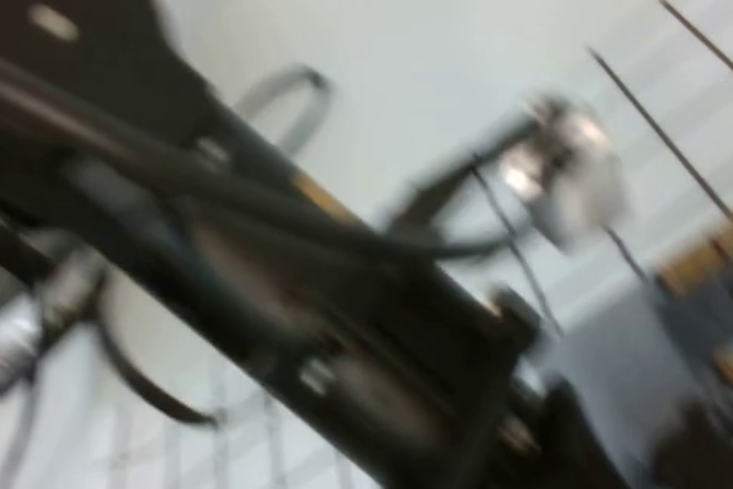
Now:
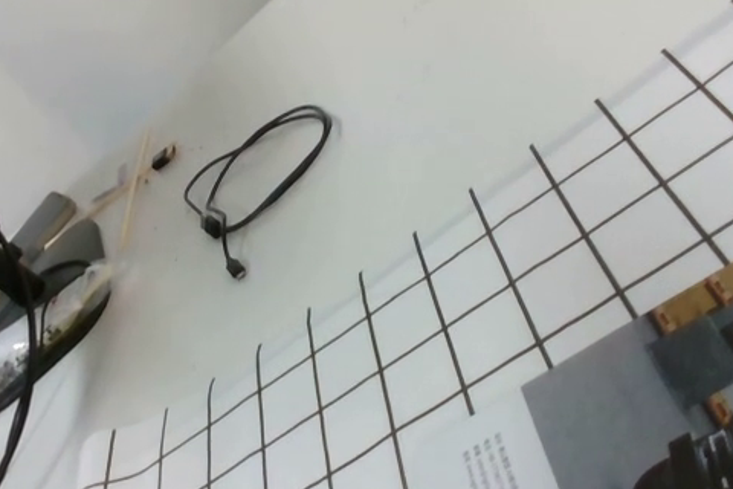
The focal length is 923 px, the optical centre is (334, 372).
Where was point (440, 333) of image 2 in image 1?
hidden
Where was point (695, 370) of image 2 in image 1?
[708, 337]
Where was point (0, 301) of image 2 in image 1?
[5, 281]
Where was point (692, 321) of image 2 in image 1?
[704, 287]
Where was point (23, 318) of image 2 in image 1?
[27, 297]
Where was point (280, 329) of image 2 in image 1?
hidden
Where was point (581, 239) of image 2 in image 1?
hidden
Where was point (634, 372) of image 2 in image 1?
[646, 340]
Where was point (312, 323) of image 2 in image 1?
hidden
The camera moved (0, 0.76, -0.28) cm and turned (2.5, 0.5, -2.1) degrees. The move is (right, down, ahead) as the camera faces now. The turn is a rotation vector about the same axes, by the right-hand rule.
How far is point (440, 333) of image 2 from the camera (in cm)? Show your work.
In image 1: hidden, so can't triangulate
Estimated depth ≈ 45.7 cm
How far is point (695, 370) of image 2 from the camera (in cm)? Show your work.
In image 1: (708, 337)
Lens distortion: small
With the camera's turn undone = (708, 337) rotated by (-2.5, -0.5, 2.1) degrees = (699, 391)
Shift in y = 391 - 370 = 21 px
Pixels from centre = 391 - 372 = 19 px
Depth = (focal length * move down - pixels from centre * move ahead) / shift = (923 * 0.76 - 19 * (-0.28)) / 21 = (701.48 - (-5.32)) / 21 = 706.8 / 21 = 33.7 cm
